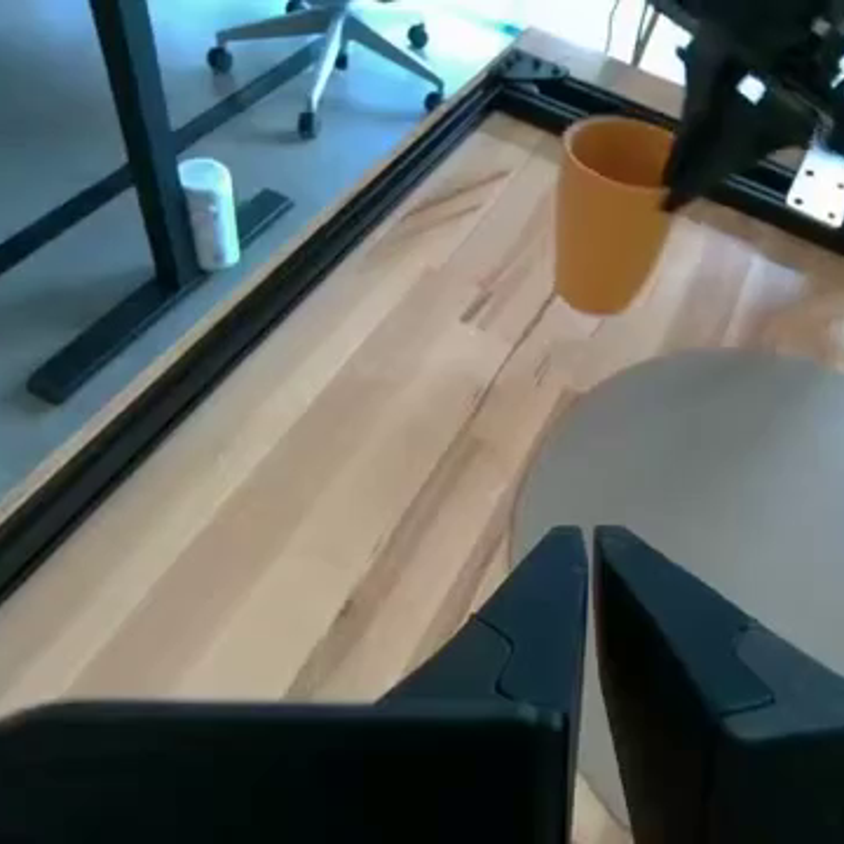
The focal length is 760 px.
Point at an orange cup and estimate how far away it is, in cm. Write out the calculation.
Position in the image: (610, 191)
Edges: (614, 118), (614, 312)
Span in pixels = 312 - 118 = 194 px
True span ≈ 11.7 cm
Depth = focal length * true span / span in pixels = 760 * 11.7 / 194 = 45.8 cm
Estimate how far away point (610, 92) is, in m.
0.730
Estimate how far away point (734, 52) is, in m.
0.371
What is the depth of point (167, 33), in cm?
221.2
